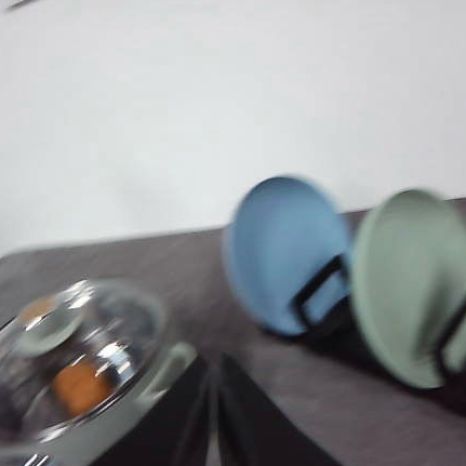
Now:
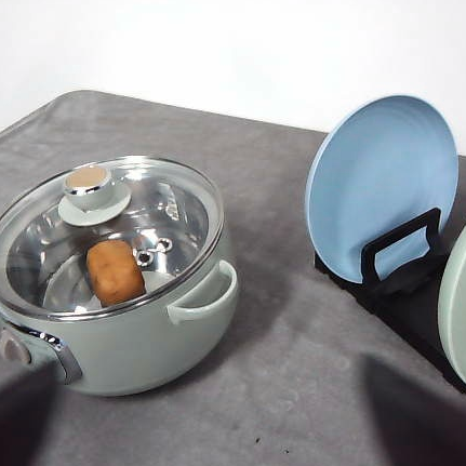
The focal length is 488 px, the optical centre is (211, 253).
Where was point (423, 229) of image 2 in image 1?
[335, 275]
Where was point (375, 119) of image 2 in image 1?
[265, 199]
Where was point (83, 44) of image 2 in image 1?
[9, 210]
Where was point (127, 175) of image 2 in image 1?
[73, 305]
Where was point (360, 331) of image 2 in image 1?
[314, 374]
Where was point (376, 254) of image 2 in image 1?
[304, 305]
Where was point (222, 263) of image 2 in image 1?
[176, 348]
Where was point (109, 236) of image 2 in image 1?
[73, 362]
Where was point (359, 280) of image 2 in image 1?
[299, 331]
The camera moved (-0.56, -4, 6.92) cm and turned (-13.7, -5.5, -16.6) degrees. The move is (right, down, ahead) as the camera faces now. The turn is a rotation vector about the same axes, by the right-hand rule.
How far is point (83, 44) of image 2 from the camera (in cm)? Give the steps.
Same point in image 1: (9, 210)
Lens distortion: small
With the camera's turn undone = (9, 210) rotated by (13.7, 5.5, 16.6) degrees = (89, 40)
Disparity in x = 89 - 83 = 6 px, too small to triangulate
Estimated depth ≈ 101.0 cm
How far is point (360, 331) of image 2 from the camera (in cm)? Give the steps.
Same point in image 1: (314, 374)
Lens distortion: small
With the camera's turn undone = (314, 374) rotated by (13.7, 5.5, 16.6) degrees = (337, 288)
Disparity in y = 288 - 331 = -43 px
Pixels from centre = 288 - 253 = 35 px
Depth = (focal length * move down - pixels from centre * move ahead) / disparity = (488 * (-4) - 35 * 6.92) / (-43) = (-1952 - 242.2) / (-43) = -2194.2 / (-43) = 51.0 cm
